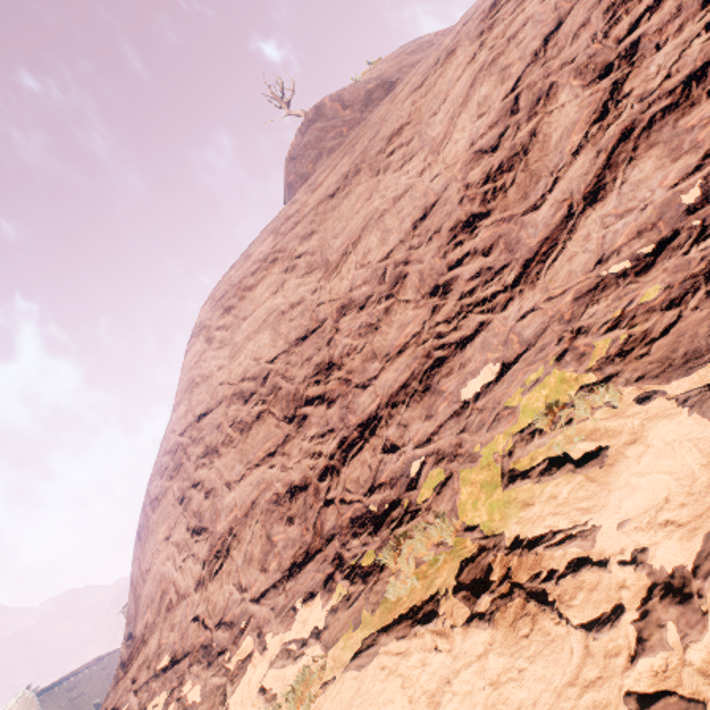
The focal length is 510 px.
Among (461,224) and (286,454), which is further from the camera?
(286,454)

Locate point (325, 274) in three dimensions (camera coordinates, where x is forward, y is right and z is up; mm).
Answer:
(9801, -583, 1589)

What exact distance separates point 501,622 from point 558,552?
1.34 feet

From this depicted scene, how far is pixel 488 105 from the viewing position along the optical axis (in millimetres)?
7435

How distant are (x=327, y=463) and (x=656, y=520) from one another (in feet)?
15.2

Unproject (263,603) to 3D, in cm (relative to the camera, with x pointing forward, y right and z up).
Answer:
(592, -104, -278)

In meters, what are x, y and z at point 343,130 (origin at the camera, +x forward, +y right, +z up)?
(24.14, -0.60, 11.04)

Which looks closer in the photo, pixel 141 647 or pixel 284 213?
pixel 141 647

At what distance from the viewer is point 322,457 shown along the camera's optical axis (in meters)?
6.55

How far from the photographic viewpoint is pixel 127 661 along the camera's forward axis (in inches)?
349

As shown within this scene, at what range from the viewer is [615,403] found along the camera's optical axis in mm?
2786

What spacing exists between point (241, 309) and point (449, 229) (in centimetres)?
674

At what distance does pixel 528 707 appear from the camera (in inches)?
76.5

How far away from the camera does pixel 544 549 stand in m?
2.52

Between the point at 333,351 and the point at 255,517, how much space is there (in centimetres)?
269

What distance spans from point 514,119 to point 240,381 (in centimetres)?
675

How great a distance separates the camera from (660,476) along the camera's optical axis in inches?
84.7

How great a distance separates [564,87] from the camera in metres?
5.90

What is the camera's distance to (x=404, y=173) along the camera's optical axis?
904 cm

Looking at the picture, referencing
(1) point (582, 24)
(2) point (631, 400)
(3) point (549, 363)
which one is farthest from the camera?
(1) point (582, 24)

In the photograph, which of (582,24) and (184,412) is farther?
(184,412)

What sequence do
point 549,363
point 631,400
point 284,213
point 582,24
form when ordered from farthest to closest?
point 284,213 > point 582,24 > point 549,363 > point 631,400

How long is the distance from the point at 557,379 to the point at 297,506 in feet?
12.9
